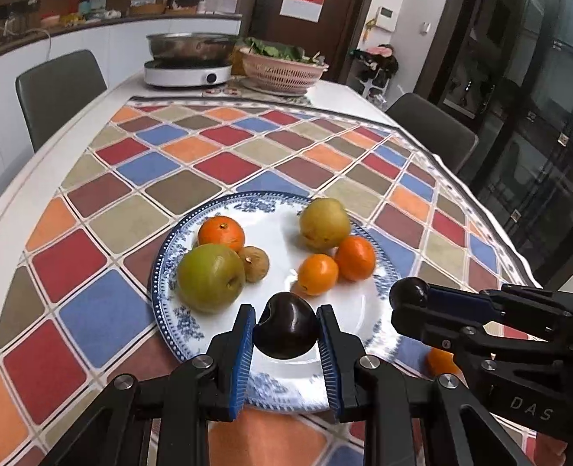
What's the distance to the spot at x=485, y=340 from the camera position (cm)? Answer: Depth: 8.8 centimetres.
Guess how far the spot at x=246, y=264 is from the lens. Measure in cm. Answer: About 19.9 centimetres from the camera.
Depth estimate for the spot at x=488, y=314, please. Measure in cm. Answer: About 11.8 centimetres.
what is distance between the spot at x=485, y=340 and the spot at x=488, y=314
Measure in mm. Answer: I'd say 41 millimetres.
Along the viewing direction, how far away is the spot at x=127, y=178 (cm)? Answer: It's 28.1 centimetres away.
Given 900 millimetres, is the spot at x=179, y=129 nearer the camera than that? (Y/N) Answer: Y.
